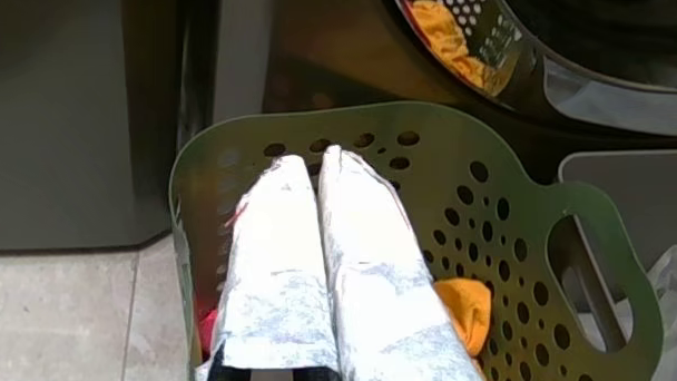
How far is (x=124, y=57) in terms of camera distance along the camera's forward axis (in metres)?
0.60

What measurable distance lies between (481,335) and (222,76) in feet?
1.03

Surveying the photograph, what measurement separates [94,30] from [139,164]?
17.7 cm

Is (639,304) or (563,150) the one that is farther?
(563,150)

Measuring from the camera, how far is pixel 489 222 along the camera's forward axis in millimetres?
623

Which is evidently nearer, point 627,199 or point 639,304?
point 639,304

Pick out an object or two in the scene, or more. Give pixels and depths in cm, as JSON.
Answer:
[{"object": "green laundry basket", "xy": [541, 302], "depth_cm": 56.8}]

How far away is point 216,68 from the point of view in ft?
2.03

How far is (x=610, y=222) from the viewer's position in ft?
1.65

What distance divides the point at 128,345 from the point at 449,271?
348 mm

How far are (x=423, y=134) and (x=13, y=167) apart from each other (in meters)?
0.39

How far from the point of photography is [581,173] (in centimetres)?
63.2

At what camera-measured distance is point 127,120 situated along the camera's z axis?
653mm

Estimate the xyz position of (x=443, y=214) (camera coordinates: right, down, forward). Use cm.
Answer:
(9.4, 2.2, 67.7)

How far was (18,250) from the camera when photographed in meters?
0.80

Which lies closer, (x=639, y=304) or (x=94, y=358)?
(x=639, y=304)

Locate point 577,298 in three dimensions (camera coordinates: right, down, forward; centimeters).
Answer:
(17.6, 8.0, 55.9)

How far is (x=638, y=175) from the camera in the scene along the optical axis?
0.66 metres
